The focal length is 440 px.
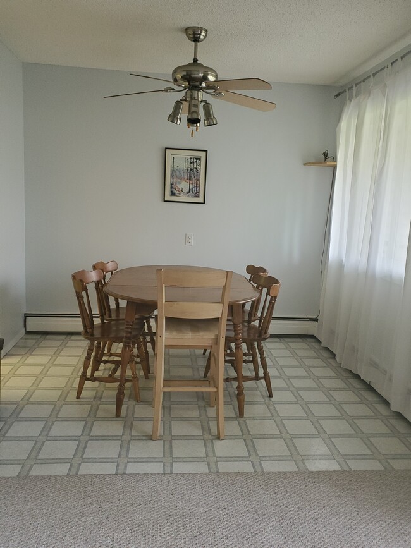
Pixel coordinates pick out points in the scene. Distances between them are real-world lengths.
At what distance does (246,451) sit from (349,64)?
9.92 ft

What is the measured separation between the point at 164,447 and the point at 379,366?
1758 mm

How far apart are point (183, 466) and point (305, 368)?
1745mm

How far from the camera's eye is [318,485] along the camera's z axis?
84.7 inches

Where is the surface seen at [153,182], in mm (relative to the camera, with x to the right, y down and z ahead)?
(-498, -869, 4180)

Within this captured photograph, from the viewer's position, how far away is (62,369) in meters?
3.45

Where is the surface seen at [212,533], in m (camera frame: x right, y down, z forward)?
(0.03, 1.08, 1.82)

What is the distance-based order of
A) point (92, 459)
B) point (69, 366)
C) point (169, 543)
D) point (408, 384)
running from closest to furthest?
point (169, 543) → point (92, 459) → point (408, 384) → point (69, 366)

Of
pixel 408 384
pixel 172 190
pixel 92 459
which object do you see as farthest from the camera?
pixel 172 190

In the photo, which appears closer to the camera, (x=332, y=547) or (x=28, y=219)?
(x=332, y=547)

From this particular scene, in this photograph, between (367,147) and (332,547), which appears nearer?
(332,547)

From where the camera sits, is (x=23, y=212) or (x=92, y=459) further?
(x=23, y=212)

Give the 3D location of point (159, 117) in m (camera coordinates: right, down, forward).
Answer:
(-0.43, -1.47, 4.09)

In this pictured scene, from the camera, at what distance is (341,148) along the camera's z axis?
13.1 ft

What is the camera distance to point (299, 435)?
263 cm

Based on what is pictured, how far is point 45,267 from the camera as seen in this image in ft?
13.8

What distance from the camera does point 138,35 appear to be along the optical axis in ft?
10.1

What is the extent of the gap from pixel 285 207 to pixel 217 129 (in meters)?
1.01

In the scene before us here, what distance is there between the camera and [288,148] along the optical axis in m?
4.27

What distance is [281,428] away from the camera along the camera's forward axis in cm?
270

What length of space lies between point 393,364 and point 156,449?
5.57 feet

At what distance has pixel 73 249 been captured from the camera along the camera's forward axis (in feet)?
13.8

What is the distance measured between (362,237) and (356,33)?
147 centimetres
